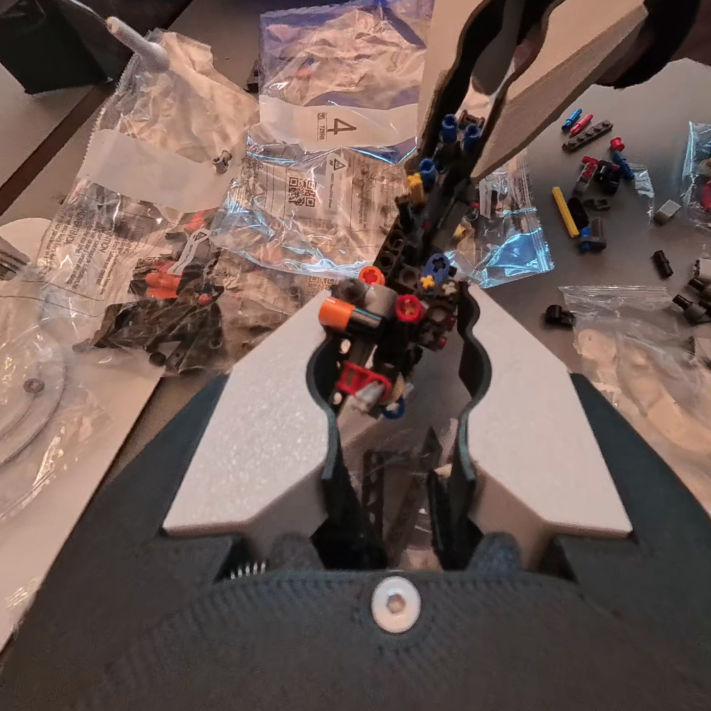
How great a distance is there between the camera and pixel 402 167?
0.247m

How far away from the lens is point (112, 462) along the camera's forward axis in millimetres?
219

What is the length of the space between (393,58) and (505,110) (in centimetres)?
22.9

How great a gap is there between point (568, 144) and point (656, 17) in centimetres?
14.9

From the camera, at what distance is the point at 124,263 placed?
24.7cm

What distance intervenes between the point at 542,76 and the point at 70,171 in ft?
1.099

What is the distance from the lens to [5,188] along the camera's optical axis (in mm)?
312

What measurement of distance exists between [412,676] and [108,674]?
0.034 metres

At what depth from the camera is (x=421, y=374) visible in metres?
0.209

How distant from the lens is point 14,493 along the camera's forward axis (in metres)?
0.217

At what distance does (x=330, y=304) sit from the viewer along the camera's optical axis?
0.108 meters

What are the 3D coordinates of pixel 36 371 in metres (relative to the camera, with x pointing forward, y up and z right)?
(0.228, -0.007, -0.162)

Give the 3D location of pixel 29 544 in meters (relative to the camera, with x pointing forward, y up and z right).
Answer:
(0.207, -0.085, -0.146)

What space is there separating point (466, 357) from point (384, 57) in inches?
11.47

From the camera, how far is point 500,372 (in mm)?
90

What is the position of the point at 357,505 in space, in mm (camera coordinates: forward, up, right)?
(182, -66, 3)

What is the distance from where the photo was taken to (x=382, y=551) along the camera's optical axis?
0.175 m
